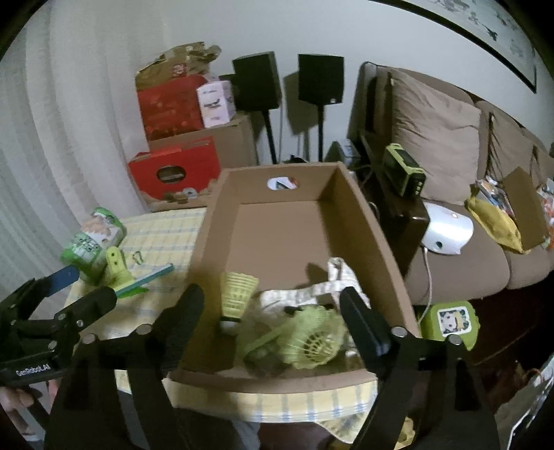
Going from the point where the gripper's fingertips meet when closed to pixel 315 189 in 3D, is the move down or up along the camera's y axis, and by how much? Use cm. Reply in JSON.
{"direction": "up", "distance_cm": 11.9}

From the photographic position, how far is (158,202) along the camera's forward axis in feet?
2.435

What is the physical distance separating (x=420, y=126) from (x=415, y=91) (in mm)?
151

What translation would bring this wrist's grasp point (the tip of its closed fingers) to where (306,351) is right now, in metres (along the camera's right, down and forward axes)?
(0.033, 0.082, 0.052)

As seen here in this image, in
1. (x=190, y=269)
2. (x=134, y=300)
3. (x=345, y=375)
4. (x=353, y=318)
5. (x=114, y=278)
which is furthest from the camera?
(x=114, y=278)

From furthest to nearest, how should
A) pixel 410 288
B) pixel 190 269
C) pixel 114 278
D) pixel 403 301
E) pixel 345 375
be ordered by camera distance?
1. pixel 410 288
2. pixel 114 278
3. pixel 190 269
4. pixel 403 301
5. pixel 345 375

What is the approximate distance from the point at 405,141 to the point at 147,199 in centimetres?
101.9

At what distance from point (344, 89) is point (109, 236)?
43.06 inches

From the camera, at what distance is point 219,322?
0.265 m

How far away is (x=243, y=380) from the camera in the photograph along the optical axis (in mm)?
145

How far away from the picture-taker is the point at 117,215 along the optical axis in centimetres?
55.6

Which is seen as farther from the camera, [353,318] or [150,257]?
[150,257]

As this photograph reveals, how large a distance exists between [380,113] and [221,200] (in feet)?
2.692

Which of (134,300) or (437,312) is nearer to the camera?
(134,300)

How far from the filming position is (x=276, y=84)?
0.649 meters

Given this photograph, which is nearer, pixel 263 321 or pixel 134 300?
pixel 263 321

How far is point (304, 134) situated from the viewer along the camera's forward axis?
3.367ft

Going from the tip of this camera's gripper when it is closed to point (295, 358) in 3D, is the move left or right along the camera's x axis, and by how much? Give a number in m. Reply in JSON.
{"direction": "right", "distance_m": 0.022}

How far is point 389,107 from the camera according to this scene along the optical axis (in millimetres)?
683

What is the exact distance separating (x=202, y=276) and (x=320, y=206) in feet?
0.920

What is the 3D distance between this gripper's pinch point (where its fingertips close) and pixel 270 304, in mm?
158

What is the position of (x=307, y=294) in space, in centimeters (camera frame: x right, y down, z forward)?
(4.6, 8.1, 26.0)

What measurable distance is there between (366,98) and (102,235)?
1103mm

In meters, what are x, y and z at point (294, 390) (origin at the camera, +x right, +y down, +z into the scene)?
(0.019, 0.129, 0.136)

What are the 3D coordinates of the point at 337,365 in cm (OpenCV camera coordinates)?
(7.0, 14.3, 18.5)

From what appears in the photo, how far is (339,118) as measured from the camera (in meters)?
0.945

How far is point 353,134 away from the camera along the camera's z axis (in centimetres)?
98.8
